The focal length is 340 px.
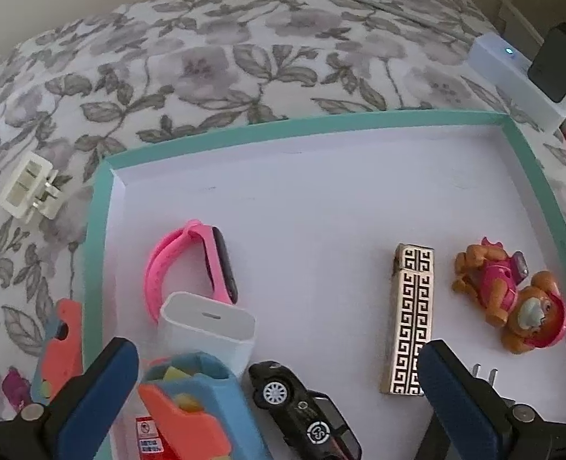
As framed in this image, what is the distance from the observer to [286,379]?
0.135m

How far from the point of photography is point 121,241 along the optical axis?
20.1cm

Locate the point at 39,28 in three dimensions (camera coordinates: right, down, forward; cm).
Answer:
(-39.4, -33.6, 36.7)

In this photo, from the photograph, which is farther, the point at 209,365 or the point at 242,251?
the point at 242,251

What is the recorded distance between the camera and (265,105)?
0.247m

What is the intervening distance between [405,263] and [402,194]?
0.183 feet

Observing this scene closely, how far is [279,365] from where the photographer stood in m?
0.140

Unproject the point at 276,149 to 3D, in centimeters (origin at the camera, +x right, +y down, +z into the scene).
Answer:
(-0.4, -5.3, 21.6)

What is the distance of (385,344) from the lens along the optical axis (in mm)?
168

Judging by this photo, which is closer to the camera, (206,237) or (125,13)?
(206,237)

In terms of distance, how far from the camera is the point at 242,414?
122 mm

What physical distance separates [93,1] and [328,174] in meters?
0.455

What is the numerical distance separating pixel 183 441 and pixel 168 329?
49 millimetres

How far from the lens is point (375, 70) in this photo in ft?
0.851

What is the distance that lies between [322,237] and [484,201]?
0.391 ft

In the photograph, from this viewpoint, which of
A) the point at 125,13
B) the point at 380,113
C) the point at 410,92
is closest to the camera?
the point at 380,113

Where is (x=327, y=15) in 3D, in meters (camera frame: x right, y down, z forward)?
(0.048, -0.228, 0.303)

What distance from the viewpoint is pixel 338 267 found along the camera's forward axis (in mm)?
188

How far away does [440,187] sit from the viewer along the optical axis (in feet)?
0.683

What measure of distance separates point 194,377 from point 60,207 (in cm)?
18.8

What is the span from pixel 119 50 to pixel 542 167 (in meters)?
0.431

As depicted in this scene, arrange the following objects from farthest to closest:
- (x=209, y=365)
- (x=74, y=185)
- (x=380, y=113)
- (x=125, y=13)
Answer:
(x=125, y=13) > (x=74, y=185) > (x=380, y=113) > (x=209, y=365)
